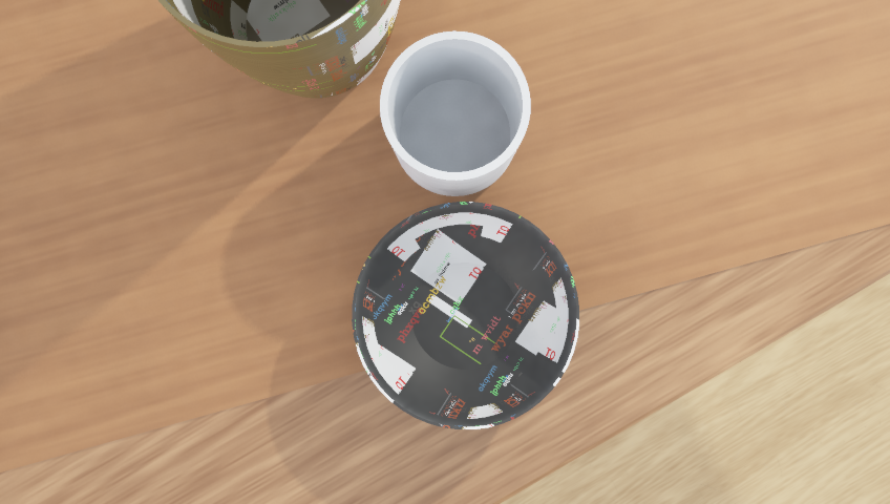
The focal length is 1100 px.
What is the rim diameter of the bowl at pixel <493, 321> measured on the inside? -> 3.6 in
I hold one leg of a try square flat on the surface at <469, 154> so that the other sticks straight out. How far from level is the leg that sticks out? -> 90 degrees
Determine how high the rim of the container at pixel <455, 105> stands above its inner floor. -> 2.4 in
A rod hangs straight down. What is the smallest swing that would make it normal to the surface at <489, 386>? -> 41 degrees
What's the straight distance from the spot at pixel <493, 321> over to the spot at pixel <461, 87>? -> 4.1 in
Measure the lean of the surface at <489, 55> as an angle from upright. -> 2 degrees
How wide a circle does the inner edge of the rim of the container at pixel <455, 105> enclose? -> 2.1 in
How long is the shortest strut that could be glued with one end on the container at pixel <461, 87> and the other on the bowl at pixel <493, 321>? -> 0.2 in
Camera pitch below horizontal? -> 86 degrees
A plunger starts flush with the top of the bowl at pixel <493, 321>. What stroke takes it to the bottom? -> 1.3 in
